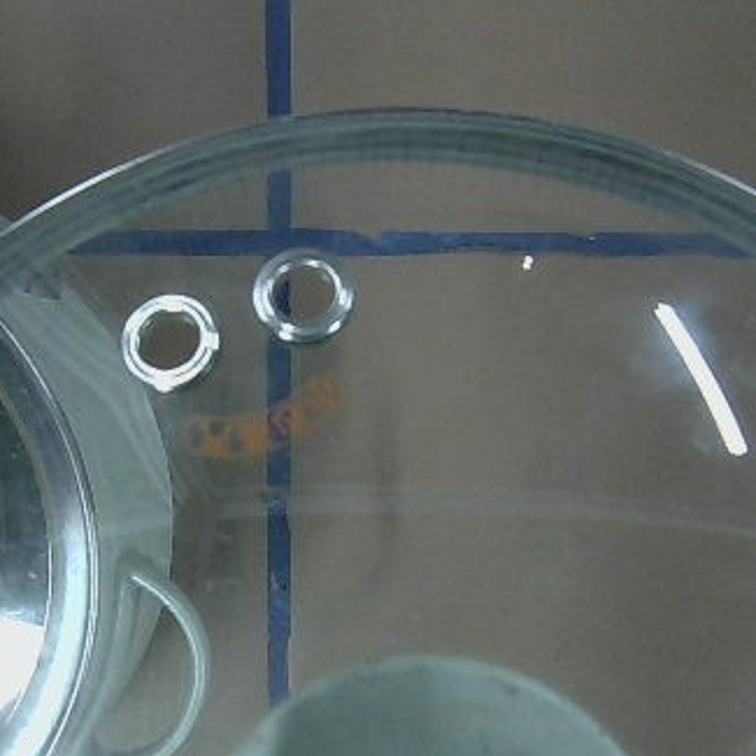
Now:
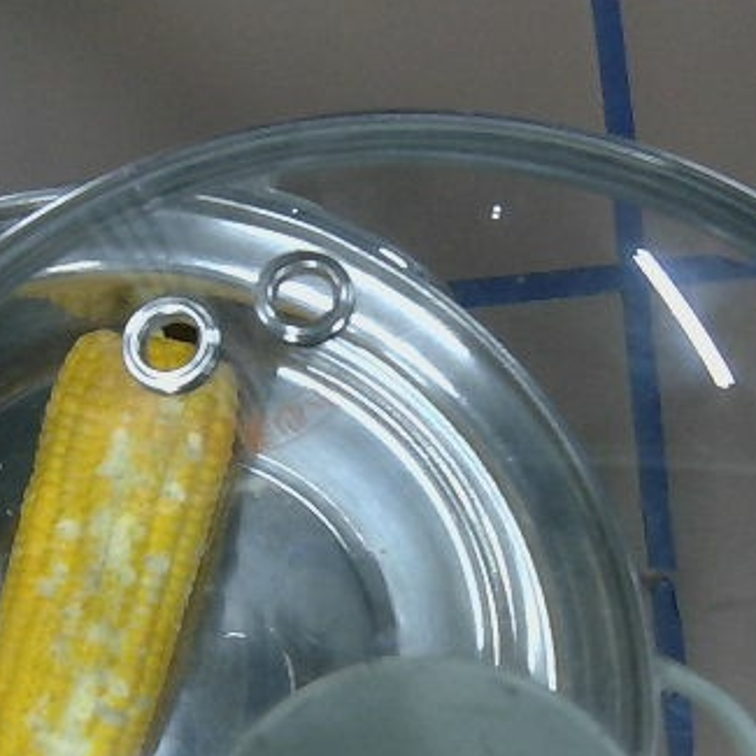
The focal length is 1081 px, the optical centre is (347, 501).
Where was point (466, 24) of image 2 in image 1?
[153, 8]
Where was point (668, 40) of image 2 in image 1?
[326, 39]
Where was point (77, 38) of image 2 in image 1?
out of view
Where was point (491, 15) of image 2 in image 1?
[175, 2]
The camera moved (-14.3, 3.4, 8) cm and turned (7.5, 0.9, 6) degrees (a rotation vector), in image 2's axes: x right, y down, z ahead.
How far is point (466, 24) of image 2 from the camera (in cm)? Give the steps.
Same point in image 1: (153, 8)
Lens distortion: small
With the camera's turn undone = (153, 8) rotated by (-7.5, -0.9, -6) degrees = (104, 191)
Shift in x = 104 - 466 = -362 px
Pixels from centre = 104 - 347 = -243 px
Depth = (focal length * move right - pixels from centre * move ahead) / shift = (1081 * (-14.3) - (-243) * 8) / (-362) = (-15458.3 - (-1944)) / (-362) = -13514.3 / (-362) = 37.3 cm
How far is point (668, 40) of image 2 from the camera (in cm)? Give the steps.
Same point in image 1: (326, 39)
Lens distortion: small
With the camera's turn undone = (326, 39) rotated by (-7.5, -0.9, -6) degrees = (271, 203)
Shift in x = 271 - 668 = -397 px
Pixels from centre = 271 - 347 = -76 px
Depth = (focal length * move right - pixels from centre * move ahead) / shift = (1081 * (-14.3) - (-76) * 8) / (-397) = (-15458.3 - (-608)) / (-397) = -14850.3 / (-397) = 37.4 cm
